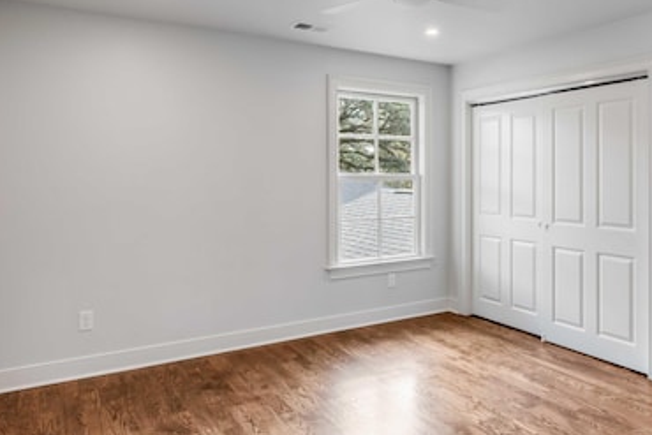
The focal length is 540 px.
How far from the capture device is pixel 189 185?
4.16 meters

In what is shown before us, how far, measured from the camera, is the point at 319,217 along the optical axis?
4.66 metres

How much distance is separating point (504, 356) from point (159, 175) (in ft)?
9.38

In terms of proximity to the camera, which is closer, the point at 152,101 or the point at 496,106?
the point at 152,101

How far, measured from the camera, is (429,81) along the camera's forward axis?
5.06 metres

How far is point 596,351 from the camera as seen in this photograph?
3.94m

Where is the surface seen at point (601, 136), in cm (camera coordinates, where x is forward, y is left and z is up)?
(375, -203, 59)

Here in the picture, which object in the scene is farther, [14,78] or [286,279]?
[286,279]

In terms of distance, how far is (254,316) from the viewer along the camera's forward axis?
4464 millimetres

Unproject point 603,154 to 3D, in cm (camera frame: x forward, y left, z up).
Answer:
(375, -204, 46)

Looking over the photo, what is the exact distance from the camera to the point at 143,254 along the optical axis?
406 centimetres

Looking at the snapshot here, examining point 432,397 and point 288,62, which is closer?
point 432,397

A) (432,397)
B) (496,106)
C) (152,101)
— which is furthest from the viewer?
(496,106)

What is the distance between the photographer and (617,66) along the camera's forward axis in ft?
11.6

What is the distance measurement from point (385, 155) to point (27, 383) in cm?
316

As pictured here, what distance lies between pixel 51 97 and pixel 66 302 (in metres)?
1.35

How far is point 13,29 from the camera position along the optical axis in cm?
359

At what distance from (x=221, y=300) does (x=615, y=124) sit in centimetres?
320

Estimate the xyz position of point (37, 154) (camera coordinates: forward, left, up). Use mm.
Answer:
(3732, 1840, 428)

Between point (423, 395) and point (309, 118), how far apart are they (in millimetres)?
2358

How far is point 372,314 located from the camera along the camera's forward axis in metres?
4.96

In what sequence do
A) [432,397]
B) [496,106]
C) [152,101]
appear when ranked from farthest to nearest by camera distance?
[496,106] → [152,101] → [432,397]

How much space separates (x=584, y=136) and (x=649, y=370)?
5.56ft
